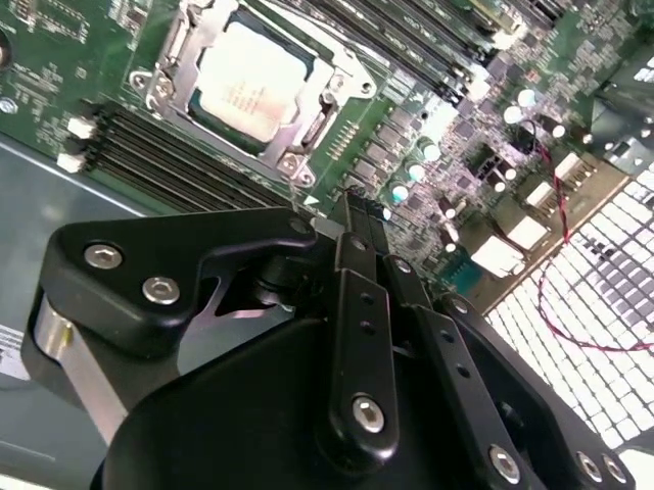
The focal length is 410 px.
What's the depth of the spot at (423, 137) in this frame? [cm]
about 20.6 cm
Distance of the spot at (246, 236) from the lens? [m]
about 0.098 m
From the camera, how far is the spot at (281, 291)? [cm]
about 10.9 cm
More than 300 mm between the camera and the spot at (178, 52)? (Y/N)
N
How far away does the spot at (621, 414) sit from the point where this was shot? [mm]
about 136 mm
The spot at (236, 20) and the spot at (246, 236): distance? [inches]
about 4.9 in
